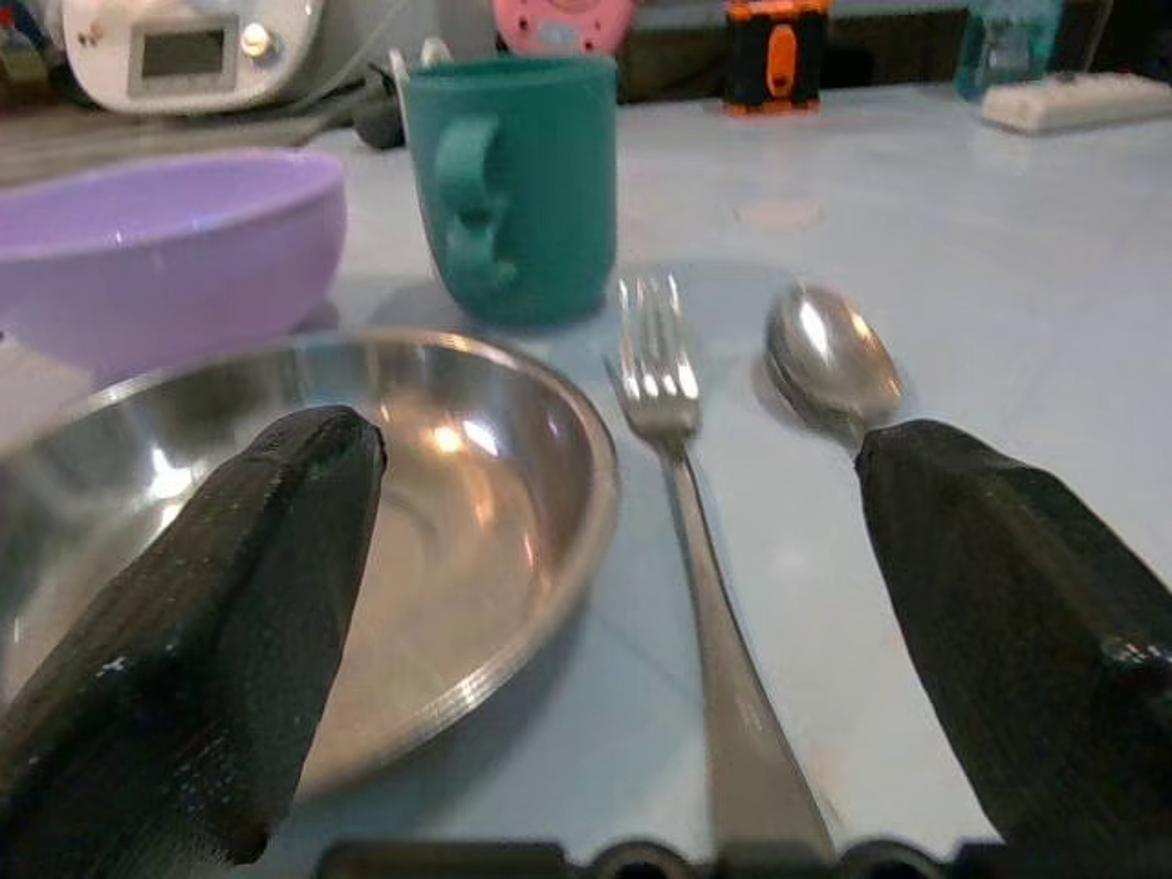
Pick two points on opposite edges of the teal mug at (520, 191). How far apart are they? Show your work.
Real size ~ 7.2 cm
Opposite edges: (418, 191), (614, 191)
Size in pixels = 614 - 418 = 196 px
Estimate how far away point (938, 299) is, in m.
0.303
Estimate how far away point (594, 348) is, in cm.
27.8
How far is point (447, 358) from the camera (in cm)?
21.9
